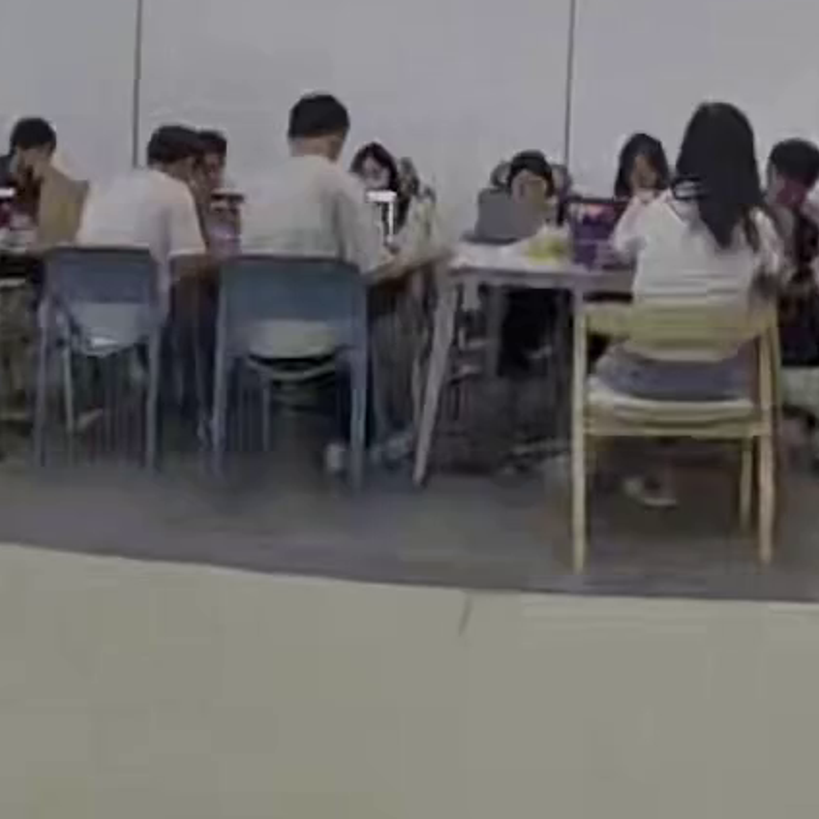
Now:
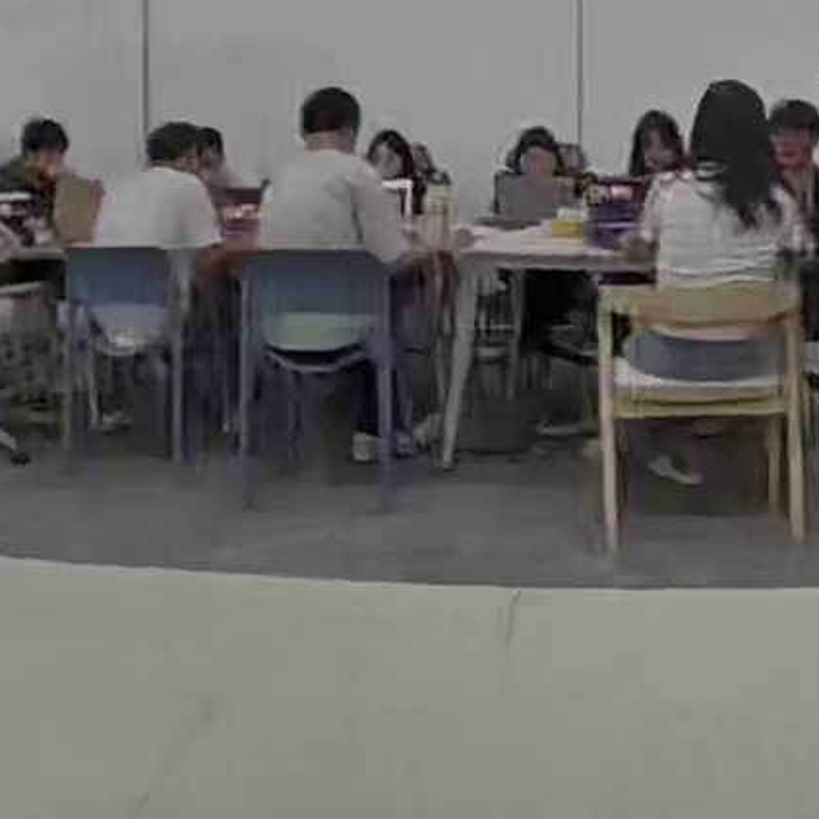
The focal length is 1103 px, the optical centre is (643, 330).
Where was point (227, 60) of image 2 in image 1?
[214, 64]
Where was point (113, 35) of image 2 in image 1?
[106, 36]
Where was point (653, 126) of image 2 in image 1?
[639, 148]
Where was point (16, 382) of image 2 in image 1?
out of view
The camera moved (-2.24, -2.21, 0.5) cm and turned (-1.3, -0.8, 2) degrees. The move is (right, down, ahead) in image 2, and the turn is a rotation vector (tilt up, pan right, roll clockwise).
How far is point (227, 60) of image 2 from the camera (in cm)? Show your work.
Match in image 1: (214, 64)
Lens distortion: too large to triangulate
Depth by eye ≈ 583.4 cm
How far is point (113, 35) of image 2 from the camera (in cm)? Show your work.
Match in image 1: (106, 36)
Lens distortion: too large to triangulate
Depth by eye ≈ 580.8 cm
